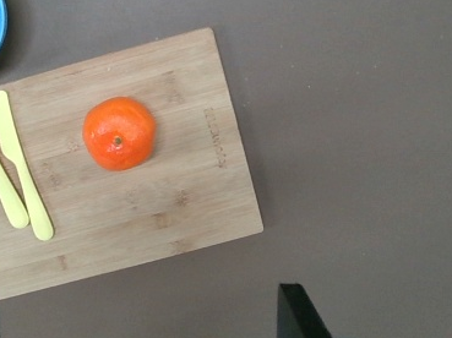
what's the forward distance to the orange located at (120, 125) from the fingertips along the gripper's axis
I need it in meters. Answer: 0.312m.
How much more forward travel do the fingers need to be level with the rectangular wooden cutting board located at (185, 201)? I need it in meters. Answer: 0.366m.
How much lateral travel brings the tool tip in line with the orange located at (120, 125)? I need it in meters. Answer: Left by 0.039m.
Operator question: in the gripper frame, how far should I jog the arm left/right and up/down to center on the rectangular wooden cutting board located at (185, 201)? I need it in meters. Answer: Right by 0.028m and down by 0.067m.
